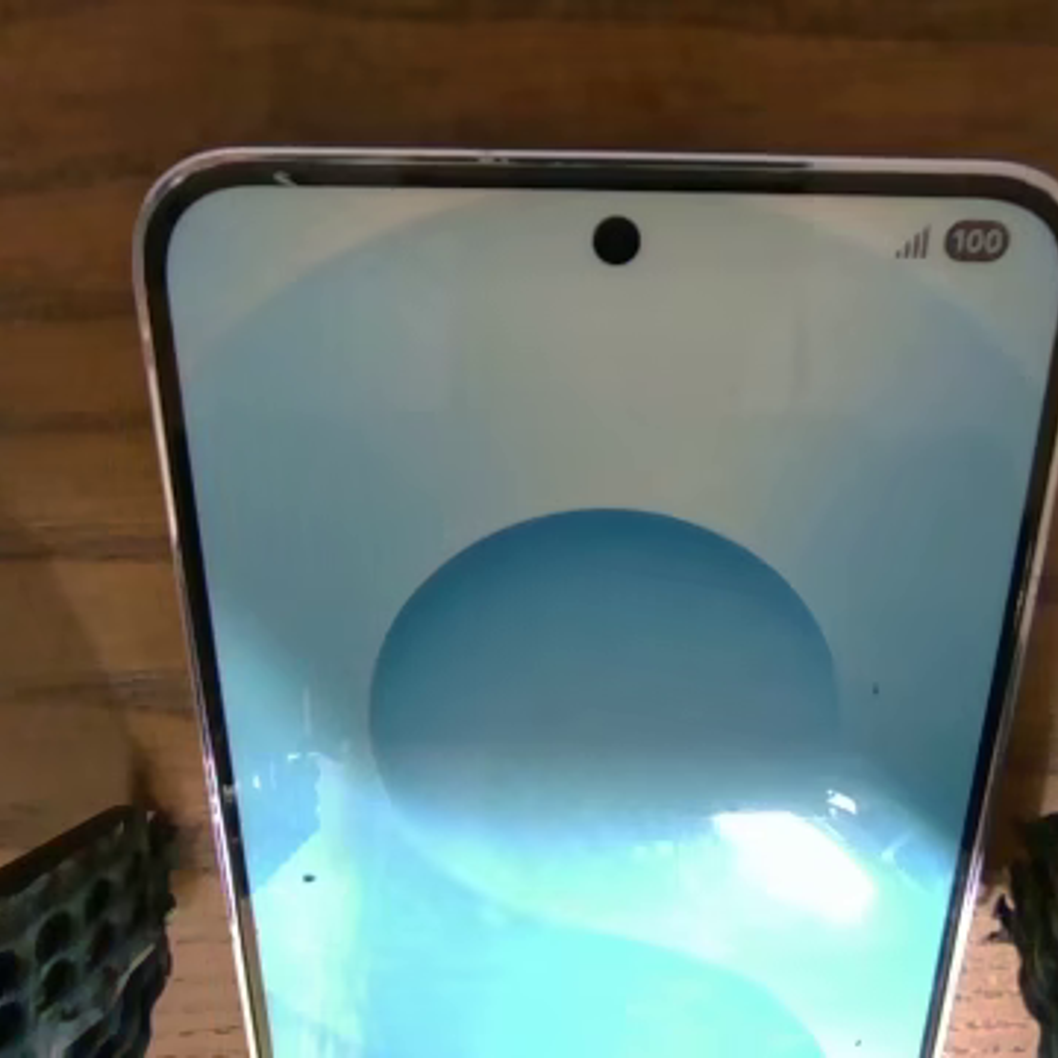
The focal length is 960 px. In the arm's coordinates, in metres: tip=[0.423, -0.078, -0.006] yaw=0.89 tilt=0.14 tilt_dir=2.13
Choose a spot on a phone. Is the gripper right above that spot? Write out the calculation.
Phone: at (615, 409)
Spot straight below the gripper: (577, 869)
Offset right in the image ≈ 0.003 m
Offset up in the image ≈ 0.047 m
Image right, in the arm's axes = (cos(yaw), sin(yaw)) = (cos(0.89), sin(0.89)) = (0.629, 0.777)
Image up, in the arm's axes = (-sin(yaw), cos(yaw)) = (-0.777, 0.629)
Move = offset right · image right + offset up · image up = 0.003 · (0.629, 0.777) + 0.047 · (-0.777, 0.629) = (-0.035, 0.032) m
Goal = tip + move = (0.423, -0.078) + (-0.035, 0.032) = (0.388, -0.046) m
Distance to move = √((-0.035)² + 0.032²) = 0.047 m
Lined up (within 0.02 m)? 0.047 ≥ 0.02, so no
